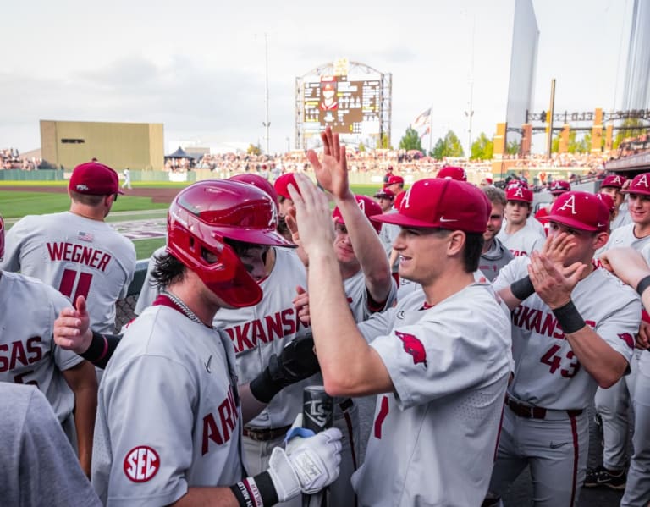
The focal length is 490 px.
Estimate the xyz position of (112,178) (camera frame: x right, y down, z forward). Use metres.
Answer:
(-1.79, -0.64, 4.16)

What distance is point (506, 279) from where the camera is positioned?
3293 mm

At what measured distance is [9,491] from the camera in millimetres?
875

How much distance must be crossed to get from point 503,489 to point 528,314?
105 cm

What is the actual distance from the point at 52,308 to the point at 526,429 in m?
2.54

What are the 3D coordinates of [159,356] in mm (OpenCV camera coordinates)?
(-484, 302, 1440)

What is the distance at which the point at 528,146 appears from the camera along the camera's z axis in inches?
2272

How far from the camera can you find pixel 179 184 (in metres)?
43.9

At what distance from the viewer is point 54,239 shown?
3.95m

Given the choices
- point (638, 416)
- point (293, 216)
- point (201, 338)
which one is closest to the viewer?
point (201, 338)

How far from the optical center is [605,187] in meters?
7.83

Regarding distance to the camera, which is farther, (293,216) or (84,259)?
(84,259)

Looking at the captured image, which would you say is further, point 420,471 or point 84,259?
point 84,259

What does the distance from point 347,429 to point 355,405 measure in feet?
0.60

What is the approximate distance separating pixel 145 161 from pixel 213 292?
234 feet

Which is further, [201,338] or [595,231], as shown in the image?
[595,231]

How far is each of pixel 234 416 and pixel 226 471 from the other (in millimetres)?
182

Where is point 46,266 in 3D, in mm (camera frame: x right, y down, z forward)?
(-2234, 102, 3945)

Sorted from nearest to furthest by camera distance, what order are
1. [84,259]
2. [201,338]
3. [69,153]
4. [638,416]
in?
[201,338] → [638,416] → [84,259] → [69,153]

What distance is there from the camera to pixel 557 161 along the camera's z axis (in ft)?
144

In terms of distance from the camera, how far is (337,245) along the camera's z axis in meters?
3.34

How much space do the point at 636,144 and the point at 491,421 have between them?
2209cm

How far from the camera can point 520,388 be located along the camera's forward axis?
2799 mm
